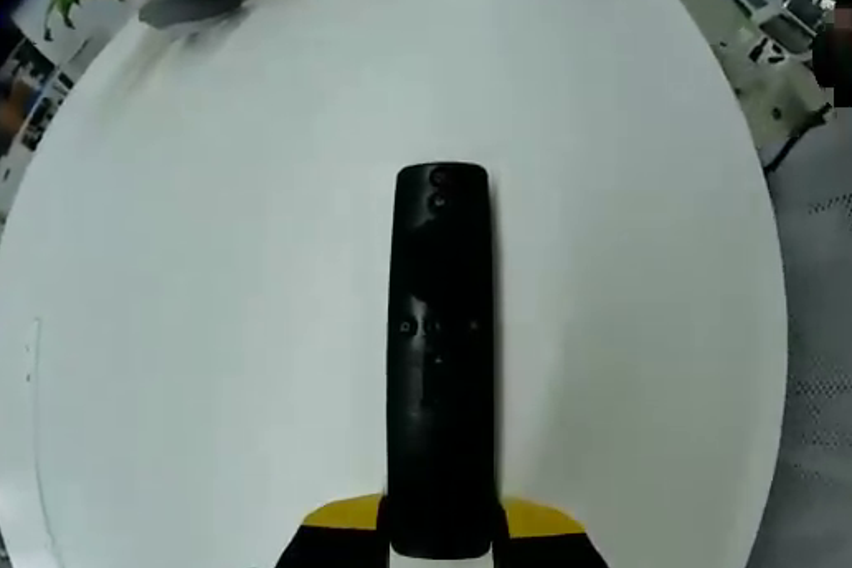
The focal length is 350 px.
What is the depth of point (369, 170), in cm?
15.0
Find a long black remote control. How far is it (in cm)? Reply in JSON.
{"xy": [441, 497], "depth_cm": 10.3}
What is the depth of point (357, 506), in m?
0.093
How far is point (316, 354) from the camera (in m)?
0.138
